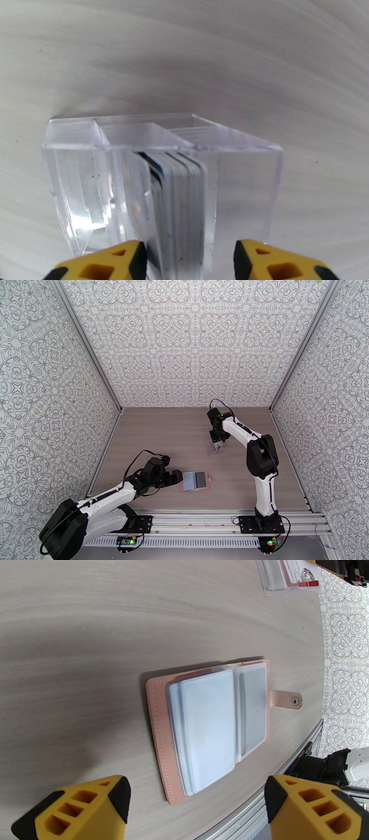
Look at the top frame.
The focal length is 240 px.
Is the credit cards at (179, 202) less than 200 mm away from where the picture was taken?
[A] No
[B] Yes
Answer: B
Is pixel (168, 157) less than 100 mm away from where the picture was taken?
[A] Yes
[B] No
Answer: A
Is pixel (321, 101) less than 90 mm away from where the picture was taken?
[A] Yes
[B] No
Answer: B
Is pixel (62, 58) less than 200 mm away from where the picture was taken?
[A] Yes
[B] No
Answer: A
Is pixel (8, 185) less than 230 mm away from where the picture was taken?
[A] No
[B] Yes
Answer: B
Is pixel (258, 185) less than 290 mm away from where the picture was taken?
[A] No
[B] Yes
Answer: B
